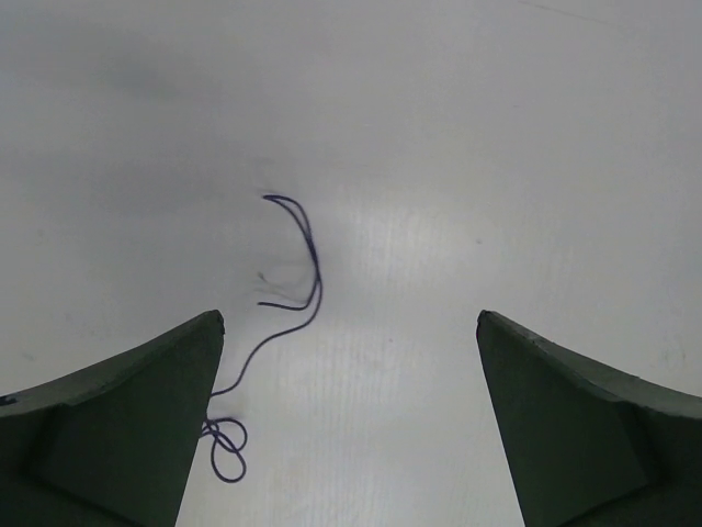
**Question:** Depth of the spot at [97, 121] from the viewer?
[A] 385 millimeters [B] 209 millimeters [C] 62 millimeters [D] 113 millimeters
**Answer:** [B] 209 millimeters

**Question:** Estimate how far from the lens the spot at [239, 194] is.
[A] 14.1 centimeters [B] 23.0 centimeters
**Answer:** [B] 23.0 centimeters

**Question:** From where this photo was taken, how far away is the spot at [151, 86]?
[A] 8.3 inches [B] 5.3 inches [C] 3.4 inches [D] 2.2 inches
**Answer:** [A] 8.3 inches

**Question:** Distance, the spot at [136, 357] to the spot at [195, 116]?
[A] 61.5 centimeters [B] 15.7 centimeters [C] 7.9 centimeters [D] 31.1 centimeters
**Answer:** [B] 15.7 centimeters

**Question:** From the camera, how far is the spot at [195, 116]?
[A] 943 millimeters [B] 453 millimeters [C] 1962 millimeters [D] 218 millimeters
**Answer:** [D] 218 millimeters

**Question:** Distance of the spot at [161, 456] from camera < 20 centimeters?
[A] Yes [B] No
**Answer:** [A] Yes

